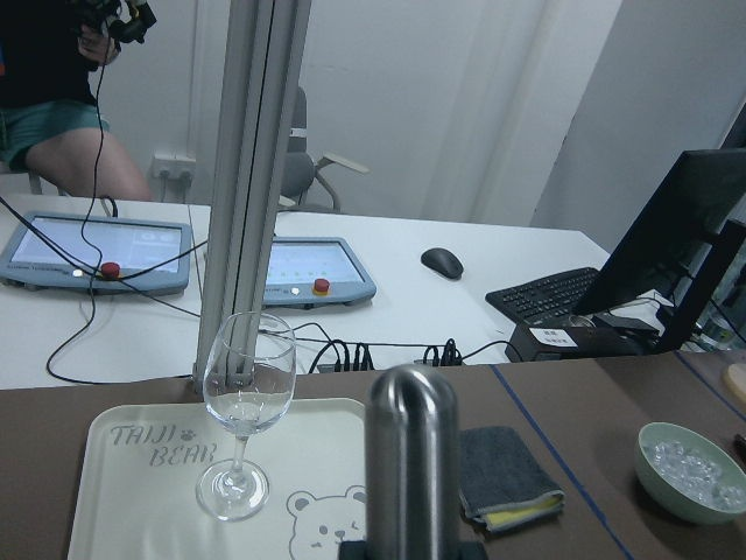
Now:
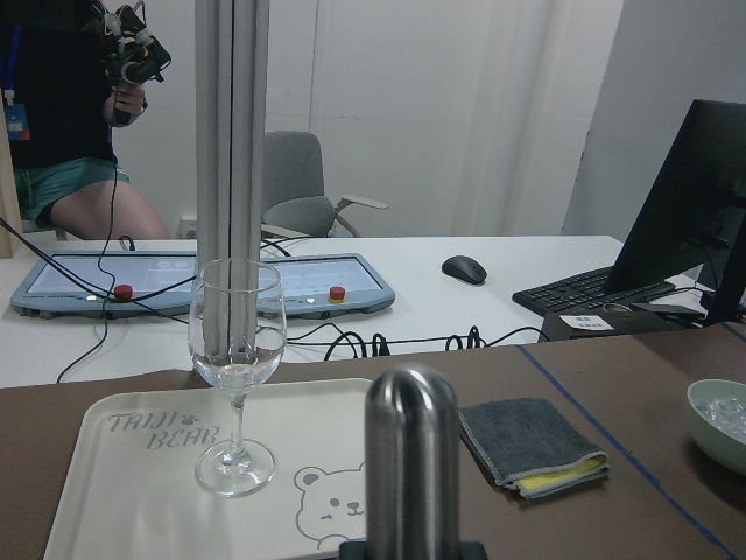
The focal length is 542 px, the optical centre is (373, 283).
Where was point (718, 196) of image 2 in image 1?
[691, 232]
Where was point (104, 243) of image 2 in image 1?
[86, 205]
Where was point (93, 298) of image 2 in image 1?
[79, 273]
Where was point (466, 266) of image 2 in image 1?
[445, 260]
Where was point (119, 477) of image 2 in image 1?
[125, 496]
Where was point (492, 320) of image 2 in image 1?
[466, 322]
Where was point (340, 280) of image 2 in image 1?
[324, 268]
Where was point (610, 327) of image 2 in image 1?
[574, 344]
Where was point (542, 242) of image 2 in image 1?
[518, 234]
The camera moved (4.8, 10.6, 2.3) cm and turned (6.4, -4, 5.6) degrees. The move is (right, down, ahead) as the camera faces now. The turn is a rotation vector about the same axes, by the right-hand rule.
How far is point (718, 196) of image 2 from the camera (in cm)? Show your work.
Same point in image 1: (691, 232)
Lens distortion: small
Without the rotation = (691, 232) rotated by (-6.4, 4, -5.6) degrees = (737, 258)
Disparity in y = 258 − 196 = 62 px
Pixels from centre = 258 − 283 = -25 px
Depth = (focal length × move down − pixels from centre × move ahead) / disparity = (542 × 10.6 − (-25) × 2.3) / 62 = (5745.2 − (-57.5)) / 62 = 5802.7 / 62 = 93.6 cm
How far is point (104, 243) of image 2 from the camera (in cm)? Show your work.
Same point in image 1: (86, 205)
Lens distortion: small
Without the rotation = (86, 205) rotated by (-6.4, 4, -5.6) degrees = (131, 293)
Disparity in y = 293 − 243 = 50 px
Pixels from centre = 293 − 283 = 10 px
Depth = (focal length × move down − pixels from centre × move ahead) / disparity = (542 × 10.6 − 10 × 2.3) / 50 = (5745.2 − 23) / 50 = 5722.2 / 50 = 114.4 cm
